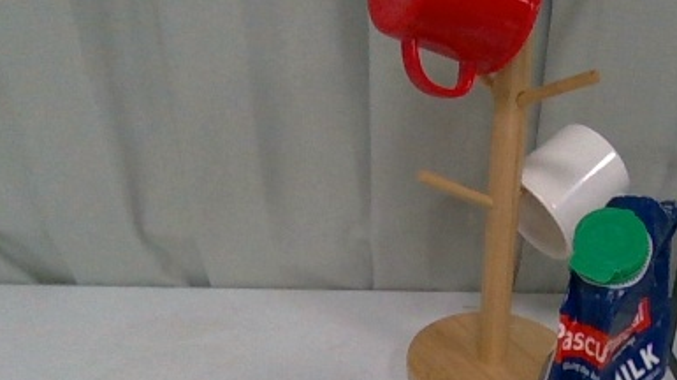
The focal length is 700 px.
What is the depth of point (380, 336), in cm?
56.9
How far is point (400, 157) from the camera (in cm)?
53.0
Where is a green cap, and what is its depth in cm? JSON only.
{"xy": [612, 240], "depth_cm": 28.2}
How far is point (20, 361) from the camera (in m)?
0.526
